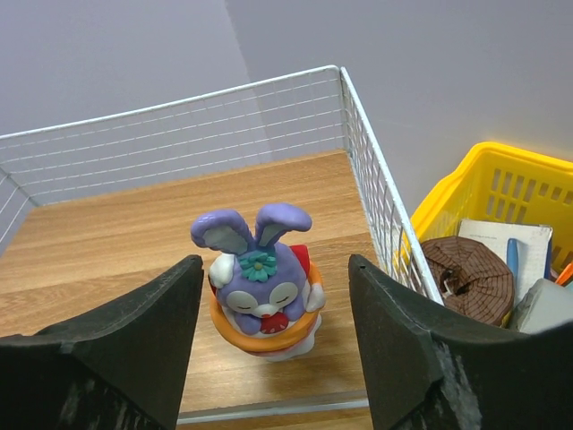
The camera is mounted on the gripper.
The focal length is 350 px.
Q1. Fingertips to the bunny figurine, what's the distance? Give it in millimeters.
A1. Approx. 18 mm

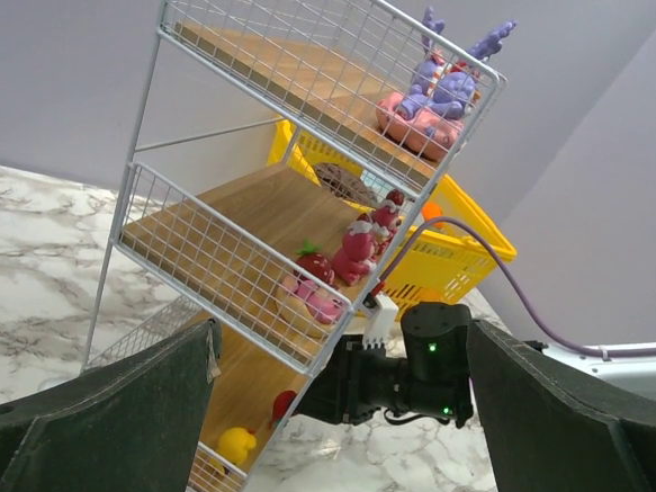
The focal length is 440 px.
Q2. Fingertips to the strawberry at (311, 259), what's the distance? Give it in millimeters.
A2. Approx. 211 mm

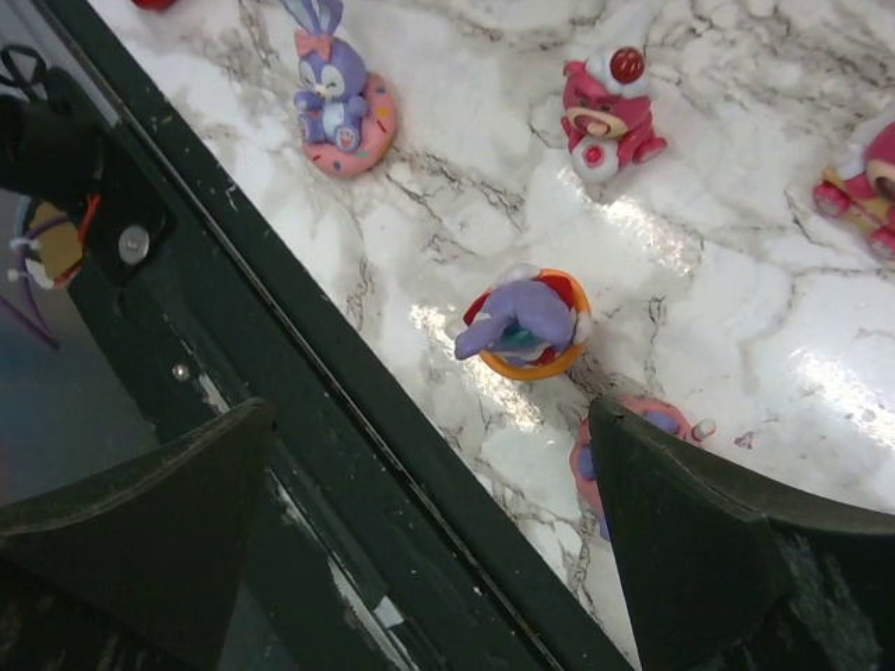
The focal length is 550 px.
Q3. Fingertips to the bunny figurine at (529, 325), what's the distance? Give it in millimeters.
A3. Approx. 64 mm

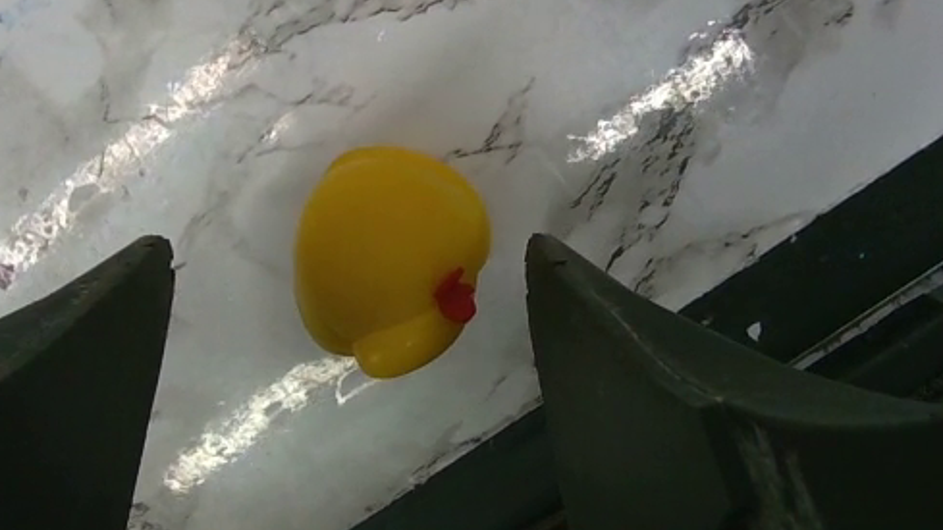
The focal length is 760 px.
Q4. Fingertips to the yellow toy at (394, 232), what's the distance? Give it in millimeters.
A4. Approx. 20 mm

